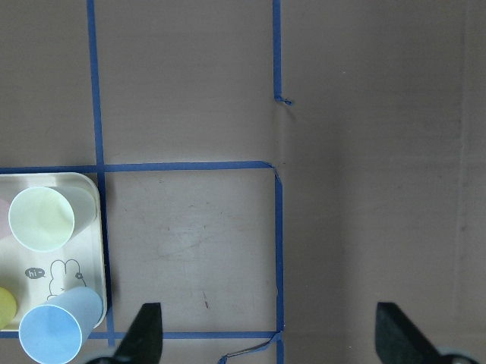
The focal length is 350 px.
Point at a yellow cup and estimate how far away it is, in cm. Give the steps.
Pixel: (7, 301)
Edge pixels: (8, 290), (8, 324)
Apparent span = 324 - 290 = 34 px
Physical span ≈ 4.5 cm
Distance = focal length × physical span / apparent span = 350 × 4.5 / 34 = 46.3 cm
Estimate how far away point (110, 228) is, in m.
0.49
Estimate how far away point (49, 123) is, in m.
0.47
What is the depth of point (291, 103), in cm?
45.5
